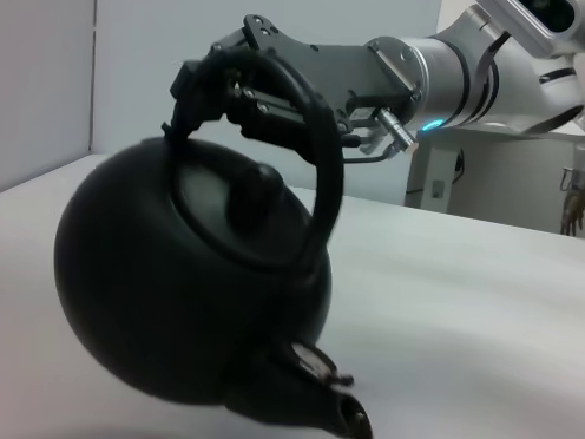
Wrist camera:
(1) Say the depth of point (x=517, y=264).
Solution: around 69.5 cm
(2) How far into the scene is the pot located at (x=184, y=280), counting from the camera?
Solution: around 26.5 cm
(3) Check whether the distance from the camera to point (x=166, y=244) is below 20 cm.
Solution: no
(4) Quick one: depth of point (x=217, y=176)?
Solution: around 28.7 cm
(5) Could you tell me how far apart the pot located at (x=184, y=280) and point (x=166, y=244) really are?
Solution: around 1.5 cm
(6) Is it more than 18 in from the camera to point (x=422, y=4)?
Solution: yes
